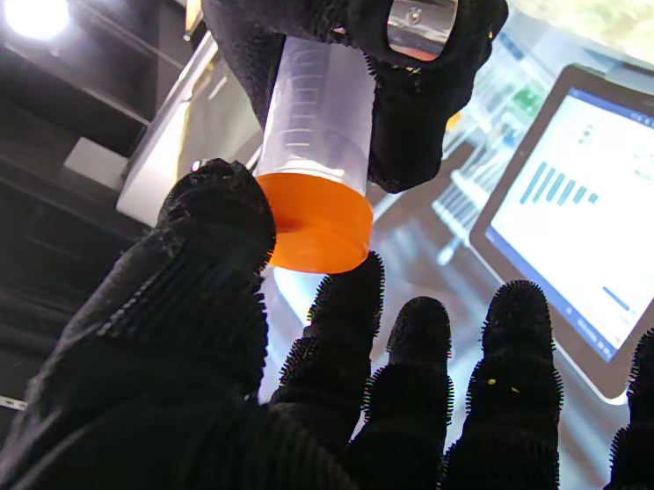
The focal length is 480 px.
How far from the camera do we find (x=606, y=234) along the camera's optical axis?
647 mm

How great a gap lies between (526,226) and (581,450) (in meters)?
0.354

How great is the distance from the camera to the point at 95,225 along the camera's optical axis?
10.347ft

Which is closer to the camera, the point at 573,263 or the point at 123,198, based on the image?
the point at 573,263

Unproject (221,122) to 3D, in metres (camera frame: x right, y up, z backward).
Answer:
(-0.375, 0.444, -1.822)

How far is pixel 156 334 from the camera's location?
0.224 feet

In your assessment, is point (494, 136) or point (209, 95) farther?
point (209, 95)

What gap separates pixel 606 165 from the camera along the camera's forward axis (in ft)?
2.288

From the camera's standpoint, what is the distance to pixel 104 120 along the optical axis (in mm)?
3915

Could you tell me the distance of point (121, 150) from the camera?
3.980m

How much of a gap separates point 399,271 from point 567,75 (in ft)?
1.529

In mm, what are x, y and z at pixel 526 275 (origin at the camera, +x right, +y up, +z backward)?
(310, -47, -718)

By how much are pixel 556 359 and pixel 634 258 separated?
0.556 feet

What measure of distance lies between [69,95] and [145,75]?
602 millimetres

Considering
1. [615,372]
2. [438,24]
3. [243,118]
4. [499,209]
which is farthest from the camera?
[243,118]

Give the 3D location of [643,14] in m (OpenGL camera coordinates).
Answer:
(0.336, 0.246, -0.489)

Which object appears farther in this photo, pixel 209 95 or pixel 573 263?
pixel 209 95

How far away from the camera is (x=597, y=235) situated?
659 millimetres

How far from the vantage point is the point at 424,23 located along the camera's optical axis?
10.7cm

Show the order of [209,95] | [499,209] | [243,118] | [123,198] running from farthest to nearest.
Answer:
[123,198] → [209,95] → [243,118] → [499,209]

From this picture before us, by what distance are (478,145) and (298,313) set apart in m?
0.524

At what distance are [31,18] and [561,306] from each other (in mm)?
4495

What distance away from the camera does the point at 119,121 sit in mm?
3909
